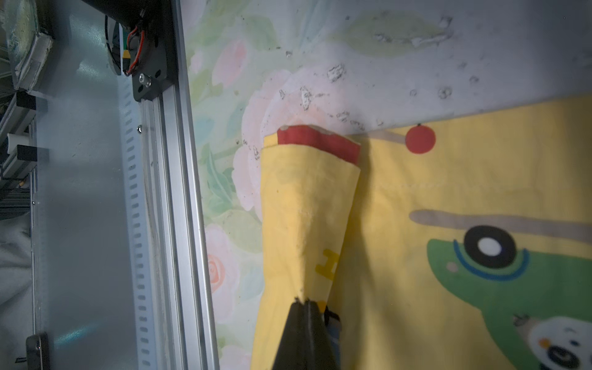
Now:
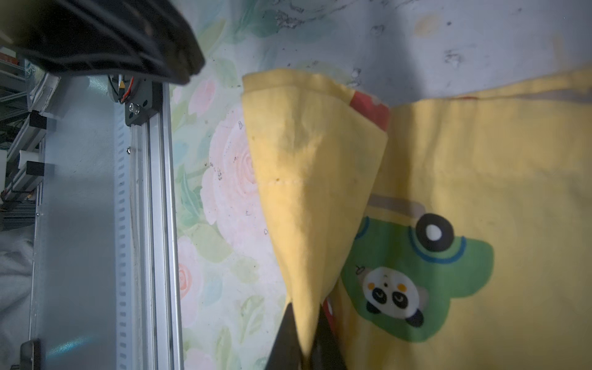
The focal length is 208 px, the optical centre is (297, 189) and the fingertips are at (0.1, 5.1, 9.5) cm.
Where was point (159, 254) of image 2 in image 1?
[182, 244]
